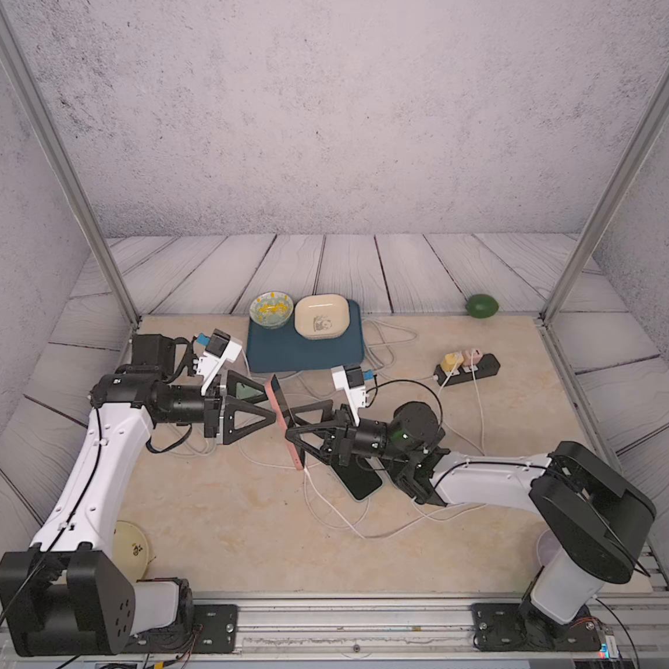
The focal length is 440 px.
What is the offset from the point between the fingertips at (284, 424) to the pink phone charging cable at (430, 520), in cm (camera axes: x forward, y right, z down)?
17.8, 27.4, 22.0
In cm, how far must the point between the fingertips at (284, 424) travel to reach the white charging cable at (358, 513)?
31.4
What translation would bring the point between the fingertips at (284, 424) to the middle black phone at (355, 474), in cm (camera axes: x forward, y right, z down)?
21.8, 13.0, 14.1
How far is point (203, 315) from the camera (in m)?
1.256
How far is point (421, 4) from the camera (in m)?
0.742
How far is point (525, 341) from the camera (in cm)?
119.2
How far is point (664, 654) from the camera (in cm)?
72.2
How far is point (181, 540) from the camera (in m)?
0.845
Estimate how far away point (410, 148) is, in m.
0.921
